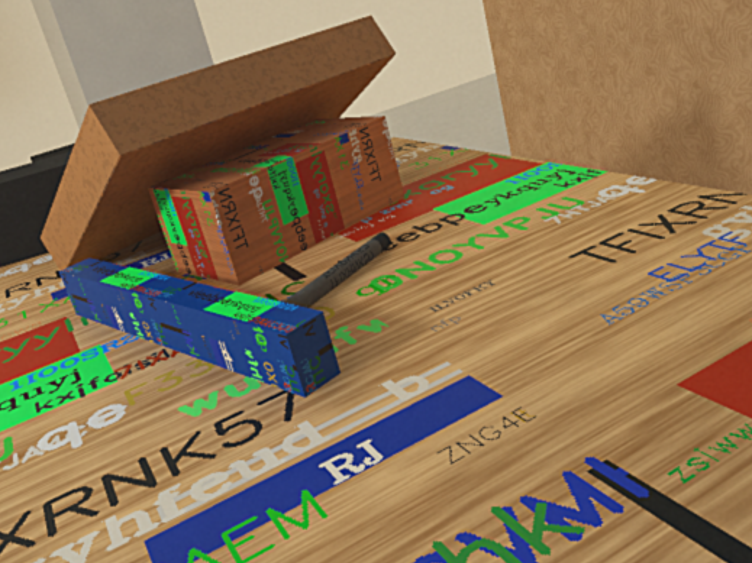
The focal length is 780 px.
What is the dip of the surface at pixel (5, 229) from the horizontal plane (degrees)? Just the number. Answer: 90
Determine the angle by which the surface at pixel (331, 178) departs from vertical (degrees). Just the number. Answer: 0
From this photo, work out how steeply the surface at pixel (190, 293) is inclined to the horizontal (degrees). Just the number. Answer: 0
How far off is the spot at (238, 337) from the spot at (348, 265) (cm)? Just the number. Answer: 8.0
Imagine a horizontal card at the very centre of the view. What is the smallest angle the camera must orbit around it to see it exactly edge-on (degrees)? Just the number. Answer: 22
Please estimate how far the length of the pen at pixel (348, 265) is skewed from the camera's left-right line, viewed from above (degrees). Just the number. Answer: 55
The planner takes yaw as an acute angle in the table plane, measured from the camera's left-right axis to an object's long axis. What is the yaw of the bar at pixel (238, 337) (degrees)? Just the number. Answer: 45
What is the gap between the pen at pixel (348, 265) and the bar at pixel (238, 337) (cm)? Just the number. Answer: 0.4
